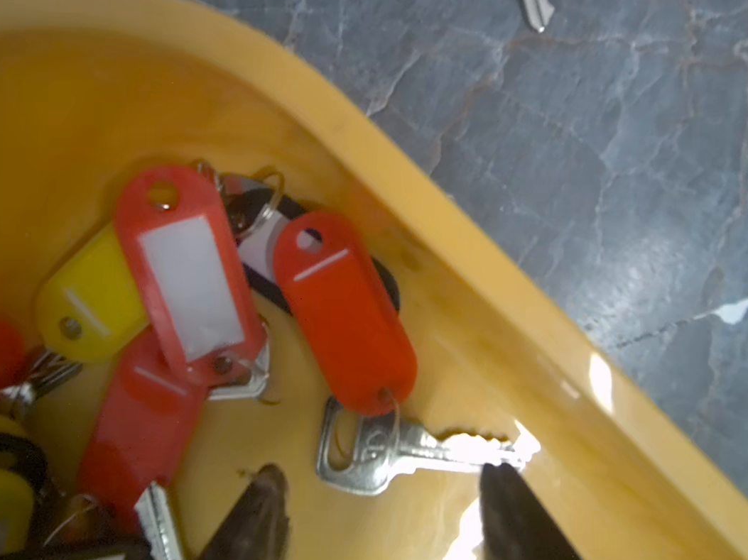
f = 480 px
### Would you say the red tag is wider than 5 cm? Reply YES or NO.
NO

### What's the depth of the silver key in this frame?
Approximately 11.9 cm.

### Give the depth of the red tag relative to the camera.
Depth: 11.2 cm.

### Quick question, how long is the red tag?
I'd guess 4.8 cm.

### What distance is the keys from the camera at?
About 10.4 cm from the camera.

